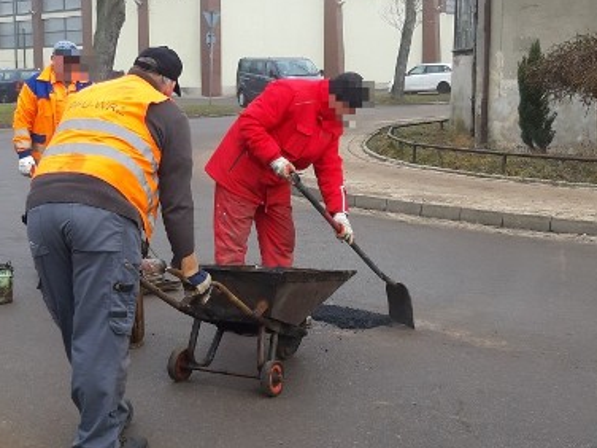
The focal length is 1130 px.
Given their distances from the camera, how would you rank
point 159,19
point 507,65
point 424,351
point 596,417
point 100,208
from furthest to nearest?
point 159,19
point 507,65
point 424,351
point 596,417
point 100,208

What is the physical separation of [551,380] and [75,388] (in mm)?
2800

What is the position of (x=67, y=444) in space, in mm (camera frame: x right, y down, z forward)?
(-1064, 1014, 5146)

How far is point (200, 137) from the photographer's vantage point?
23.9 m

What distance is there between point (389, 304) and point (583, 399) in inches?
68.7

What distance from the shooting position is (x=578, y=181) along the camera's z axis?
47.2 ft

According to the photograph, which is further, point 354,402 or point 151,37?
point 151,37

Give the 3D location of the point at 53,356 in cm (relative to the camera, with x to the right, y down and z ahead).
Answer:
(-145, 79, 663)

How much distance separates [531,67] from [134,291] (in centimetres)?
1309

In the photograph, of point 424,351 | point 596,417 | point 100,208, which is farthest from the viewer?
point 424,351

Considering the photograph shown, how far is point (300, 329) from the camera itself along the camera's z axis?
20.2ft

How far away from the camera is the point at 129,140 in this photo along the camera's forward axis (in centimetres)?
483

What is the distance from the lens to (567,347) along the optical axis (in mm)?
7049

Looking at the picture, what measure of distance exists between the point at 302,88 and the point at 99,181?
7.87 feet

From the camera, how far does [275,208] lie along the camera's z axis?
7049 mm

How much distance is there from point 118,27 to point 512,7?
16.9 metres

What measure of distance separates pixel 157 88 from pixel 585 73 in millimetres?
11047

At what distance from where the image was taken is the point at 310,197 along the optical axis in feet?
23.5

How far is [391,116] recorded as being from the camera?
30.1 meters

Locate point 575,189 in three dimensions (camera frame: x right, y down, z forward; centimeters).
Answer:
(331, -41, 1388)

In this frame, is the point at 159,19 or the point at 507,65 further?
the point at 159,19

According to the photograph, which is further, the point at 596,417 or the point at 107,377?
the point at 596,417

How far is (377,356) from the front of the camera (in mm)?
6745
